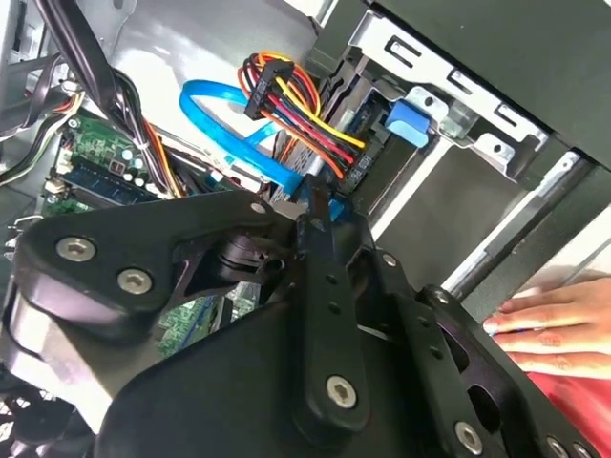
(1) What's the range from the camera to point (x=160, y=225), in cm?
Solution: Its depth is about 8.5 cm.
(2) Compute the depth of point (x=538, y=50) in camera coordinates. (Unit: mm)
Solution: Depth: 120 mm.
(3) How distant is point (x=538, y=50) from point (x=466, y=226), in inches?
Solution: I'd say 4.0 in.
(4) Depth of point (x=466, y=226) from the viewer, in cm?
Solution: Its depth is about 20.2 cm.
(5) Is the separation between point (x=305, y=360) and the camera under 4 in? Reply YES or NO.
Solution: YES
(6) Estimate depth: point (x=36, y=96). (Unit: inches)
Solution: 8.1 in or so.
